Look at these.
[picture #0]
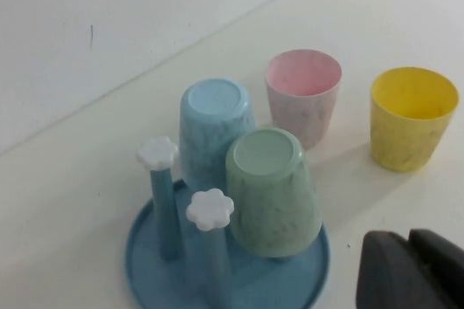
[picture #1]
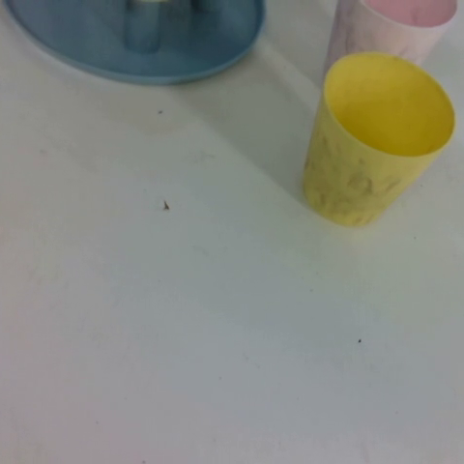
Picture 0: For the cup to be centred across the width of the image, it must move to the left.
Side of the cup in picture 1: right.
